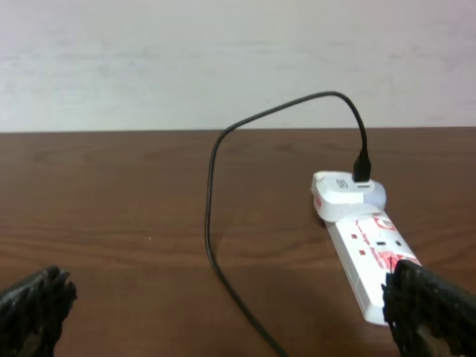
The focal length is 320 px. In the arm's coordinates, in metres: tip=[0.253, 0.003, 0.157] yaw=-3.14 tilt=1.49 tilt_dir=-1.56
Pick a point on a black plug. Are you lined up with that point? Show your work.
Black plug: pixel (361, 172)
Where the gripper would land if it went straight down: below the picture
Offset right in the picture ≈ 0.141 m
Offset up in the picture ≈ 0.233 m
Picture right, in the arm's axes = (cos(yaw), sin(yaw)) = (cos(-3.14), sin(-3.14)) = (-1.000, -0.002)
Picture up, in the arm's axes = (-sin(yaw), cos(yaw)) = (0.002, -1.000)
Move = offset right * picture right + offset up * picture up = 0.141 * (-1.000, -0.002) + 0.233 * (0.002, -1.000) = (-0.141, -0.233) m
Target = tip + move = (0.253, 0.003) + (-0.141, -0.233) = (0.112, -0.230) m
Distance to move = sqrt((-0.141)^2 + (-0.233)^2) = 0.272 m
Lined up (within 0.02 m)? 0.272 >= 0.02, so no
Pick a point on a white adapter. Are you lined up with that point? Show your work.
White adapter: pixel (348, 201)
Where the gripper would land if it went straight down: below the picture
Offset right in the picture ≈ 0.122 m
Offset up in the picture ≈ 0.209 m
Picture right, in the arm's axes = (cos(yaw), sin(yaw)) = (cos(-3.14), sin(-3.14)) = (-1.000, -0.002)
Picture up, in the arm's axes = (-sin(yaw), cos(yaw)) = (0.002, -1.000)
Move = offset right * picture right + offset up * picture up = 0.122 * (-1.000, -0.002) + 0.209 * (0.002, -1.000) = (-0.122, -0.209) m
Target = tip + move = (0.253, 0.003) + (-0.122, -0.209) = (0.131, -0.206) m
Distance to move = sqrt((-0.122)^2 + (-0.209)^2) = 0.242 m
Lined up (within 0.02 m)? 0.242 >= 0.02, so no
